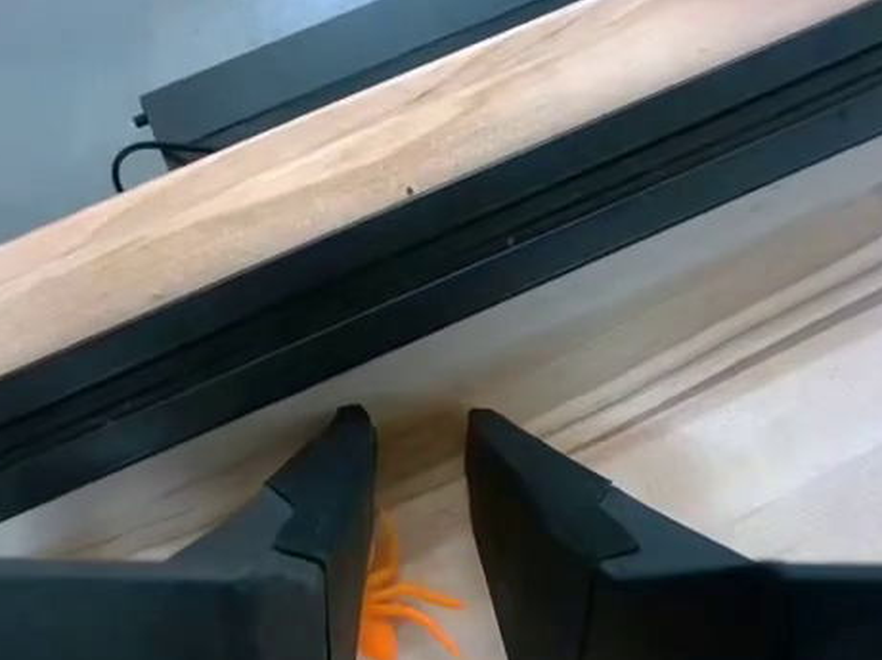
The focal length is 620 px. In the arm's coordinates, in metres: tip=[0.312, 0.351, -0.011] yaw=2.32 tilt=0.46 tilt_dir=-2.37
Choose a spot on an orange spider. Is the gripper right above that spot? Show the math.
Orange spider: at (387, 592)
Where the gripper would land: (428, 440)
Gap right in the picture ≈ -0.008 m
Gap up in the picture ≈ -0.025 m
Picture right, in the arm's axes = (cos(yaw), sin(yaw)) = (cos(2.32), sin(2.32)) = (-0.681, 0.732)
Picture up, in the arm's axes = (-sin(yaw), cos(yaw)) = (-0.732, -0.681)
Move = gap right * picture right + gap up * picture up = -0.008 * (-0.681, 0.732) + (-0.025) * (-0.732, -0.681) = (0.024, 0.011) m
Goal = tip + move = (0.312, 0.351) + (0.024, 0.011) = (0.336, 0.362) m
Length of the move = sqrt(0.024^2 + 0.011^2) = 0.026 m
Lined up (within 0.02 m)? 0.026 >= 0.02, so no
